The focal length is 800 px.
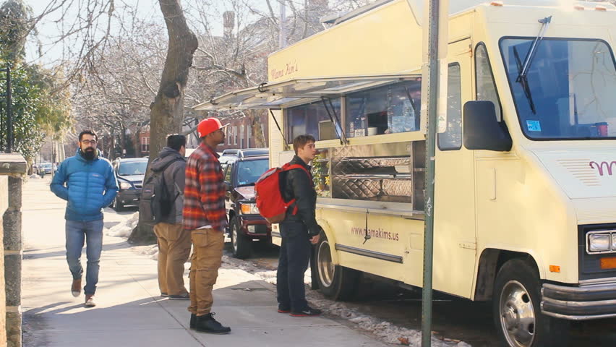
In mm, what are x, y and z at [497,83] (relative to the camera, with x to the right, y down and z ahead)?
(1481, -705, 6227)

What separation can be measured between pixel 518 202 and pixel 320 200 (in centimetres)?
393

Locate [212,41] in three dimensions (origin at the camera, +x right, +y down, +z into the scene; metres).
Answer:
(-3.46, -4.76, 28.69)

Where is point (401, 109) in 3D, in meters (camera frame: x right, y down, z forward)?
(0.93, -0.63, 7.86)

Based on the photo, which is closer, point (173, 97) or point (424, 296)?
point (424, 296)

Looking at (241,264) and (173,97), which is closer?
(241,264)

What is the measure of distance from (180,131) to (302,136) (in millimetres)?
8916

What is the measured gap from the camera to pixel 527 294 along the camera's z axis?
587cm

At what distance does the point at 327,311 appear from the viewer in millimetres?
8773

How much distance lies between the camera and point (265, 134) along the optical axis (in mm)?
57688

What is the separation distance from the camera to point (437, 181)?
276 inches

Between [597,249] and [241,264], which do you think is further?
[241,264]

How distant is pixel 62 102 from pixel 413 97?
18.0m

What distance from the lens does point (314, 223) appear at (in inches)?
309

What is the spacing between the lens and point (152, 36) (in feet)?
83.6

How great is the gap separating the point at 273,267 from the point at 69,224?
4927 millimetres

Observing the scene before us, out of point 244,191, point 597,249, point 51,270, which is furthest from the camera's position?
point 244,191

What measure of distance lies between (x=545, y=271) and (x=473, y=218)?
1.00 m

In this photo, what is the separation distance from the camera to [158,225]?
9.02 m

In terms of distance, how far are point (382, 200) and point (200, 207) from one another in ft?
7.18

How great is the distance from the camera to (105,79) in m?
20.5

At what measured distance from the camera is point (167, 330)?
7.16 metres

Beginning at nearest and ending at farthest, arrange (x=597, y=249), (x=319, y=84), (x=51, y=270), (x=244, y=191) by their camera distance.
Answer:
1. (x=597, y=249)
2. (x=319, y=84)
3. (x=51, y=270)
4. (x=244, y=191)
